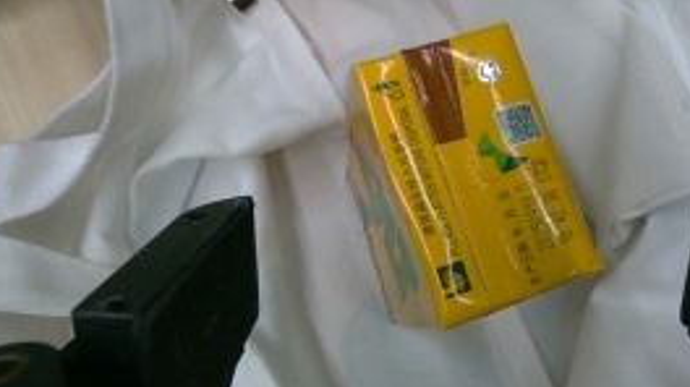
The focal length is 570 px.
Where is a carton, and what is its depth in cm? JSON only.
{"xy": [463, 173], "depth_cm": 12.7}
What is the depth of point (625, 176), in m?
0.191
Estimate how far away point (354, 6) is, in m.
0.229
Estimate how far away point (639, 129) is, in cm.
19.3
